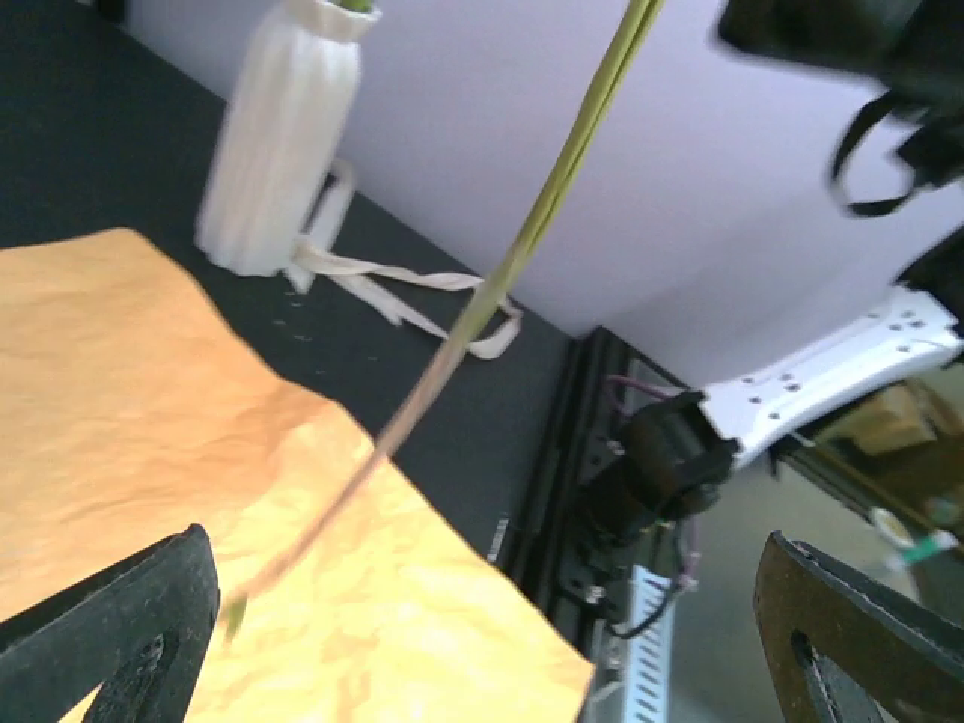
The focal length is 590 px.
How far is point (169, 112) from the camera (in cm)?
61.6
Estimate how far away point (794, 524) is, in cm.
72.2
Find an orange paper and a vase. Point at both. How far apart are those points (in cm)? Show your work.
Orange paper: pixel (145, 422), depth ≈ 38.7 cm
Vase: pixel (289, 106), depth ≈ 41.6 cm
Difference in the image plane ≈ 23.7 cm
Depth difference = 41.6 - 38.7 = 2.9 cm
Distance = √(difference in the image plane² + depth difference²) = √(23.7² + 2.9²) = 23.9 cm
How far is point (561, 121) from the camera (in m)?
0.66
